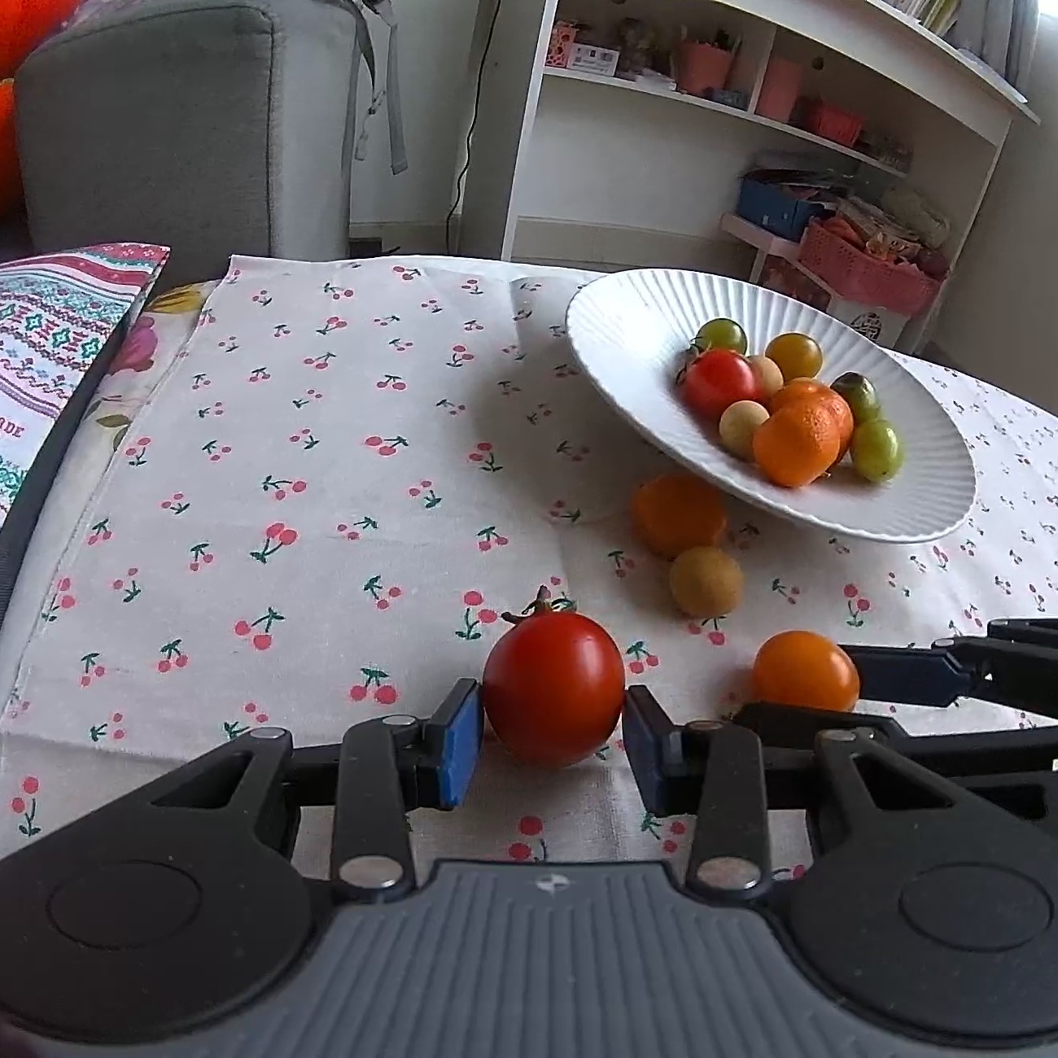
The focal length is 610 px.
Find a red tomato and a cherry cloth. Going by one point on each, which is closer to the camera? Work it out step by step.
Red tomato: at (554, 688), depth ~ 14.0 cm
Cherry cloth: at (326, 456), depth ~ 23.4 cm
Comparison: 14.0 < 23.4
Closer: red tomato
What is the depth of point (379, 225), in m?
1.046
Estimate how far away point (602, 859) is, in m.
0.152
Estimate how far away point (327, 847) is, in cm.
13.9
